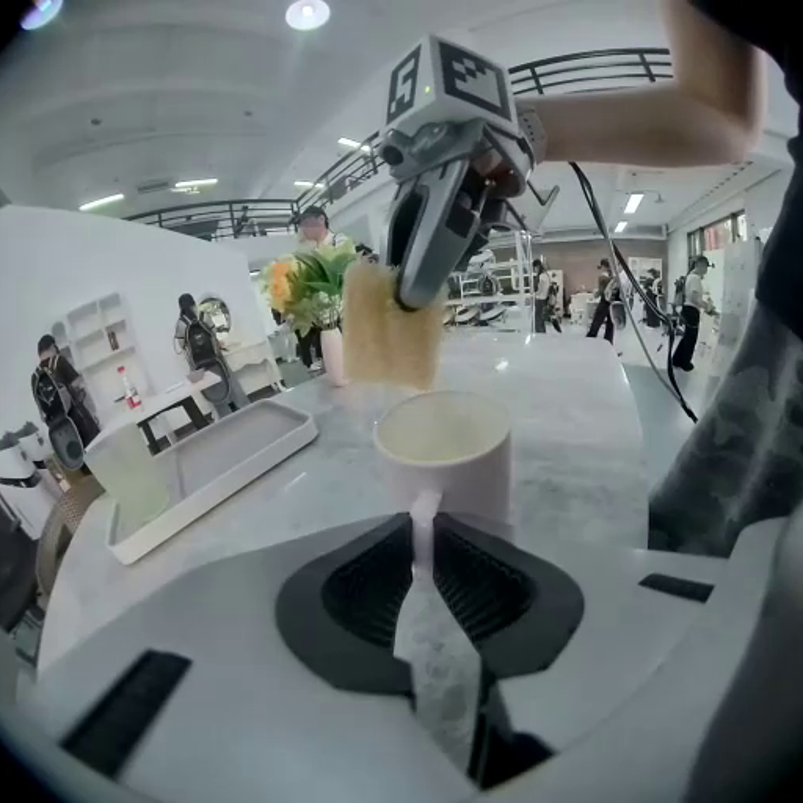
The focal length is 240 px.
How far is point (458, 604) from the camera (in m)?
0.074
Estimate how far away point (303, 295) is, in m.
0.407
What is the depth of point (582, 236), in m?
3.129
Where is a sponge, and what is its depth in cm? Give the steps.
Location: (391, 347)
Endpoints: (344, 318), (442, 331)
Size in pixels = sqrt((442 - 344)**2 + (331 - 318)**2) = 99 px
Physical size ~ 7.3 cm
Distance from the camera = focal length * physical size / size in pixels = 240 * 7.3 / 99 = 17.7 cm
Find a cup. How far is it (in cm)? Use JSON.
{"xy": [443, 441], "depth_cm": 13.1}
